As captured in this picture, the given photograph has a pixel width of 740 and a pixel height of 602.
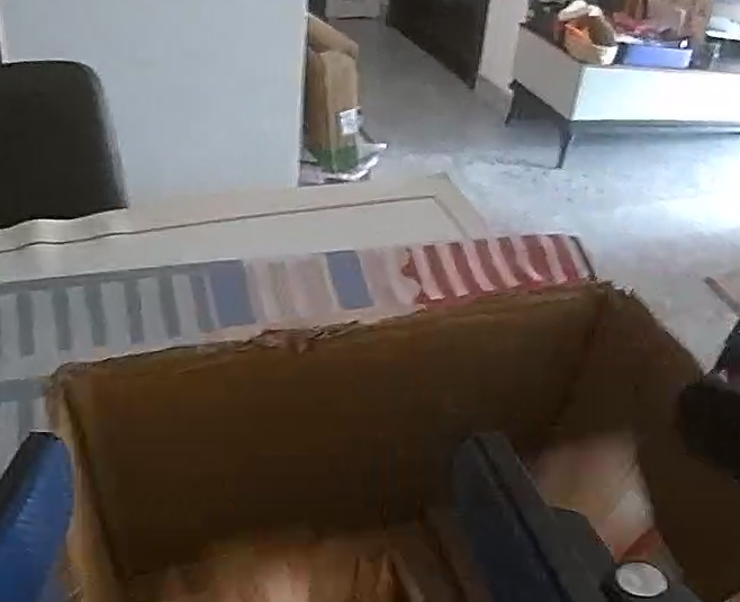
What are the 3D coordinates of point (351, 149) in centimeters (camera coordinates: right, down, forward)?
(-3.9, -34.7, 156.4)

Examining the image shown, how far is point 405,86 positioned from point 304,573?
2680mm

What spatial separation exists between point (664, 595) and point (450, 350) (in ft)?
0.63

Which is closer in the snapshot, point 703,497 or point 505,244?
point 703,497

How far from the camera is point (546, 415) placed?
329 millimetres

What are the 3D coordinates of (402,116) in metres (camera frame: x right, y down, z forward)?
(0.130, -0.687, 2.536)

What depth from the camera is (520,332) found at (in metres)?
0.28

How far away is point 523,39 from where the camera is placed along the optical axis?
7.589ft

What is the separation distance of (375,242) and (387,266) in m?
0.04

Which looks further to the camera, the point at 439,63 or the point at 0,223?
the point at 439,63

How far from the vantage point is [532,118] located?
261.7 centimetres

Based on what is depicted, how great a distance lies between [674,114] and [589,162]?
15.96 inches

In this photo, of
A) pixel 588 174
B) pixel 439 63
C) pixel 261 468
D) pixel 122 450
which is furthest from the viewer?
pixel 439 63

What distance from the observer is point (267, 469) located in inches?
10.91

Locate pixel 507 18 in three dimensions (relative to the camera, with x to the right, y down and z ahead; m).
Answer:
(0.557, -1.068, 2.476)

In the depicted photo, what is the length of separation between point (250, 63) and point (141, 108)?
237 mm

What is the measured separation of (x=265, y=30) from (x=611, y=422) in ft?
3.88

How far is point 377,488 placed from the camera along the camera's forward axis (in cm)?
31.6

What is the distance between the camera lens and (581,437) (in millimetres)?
324

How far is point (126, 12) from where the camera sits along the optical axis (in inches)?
44.99

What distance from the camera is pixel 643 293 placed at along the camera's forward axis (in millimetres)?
1839

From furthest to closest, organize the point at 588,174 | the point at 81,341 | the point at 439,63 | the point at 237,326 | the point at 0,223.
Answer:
the point at 439,63 → the point at 588,174 → the point at 0,223 → the point at 237,326 → the point at 81,341

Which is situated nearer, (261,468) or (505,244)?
(261,468)
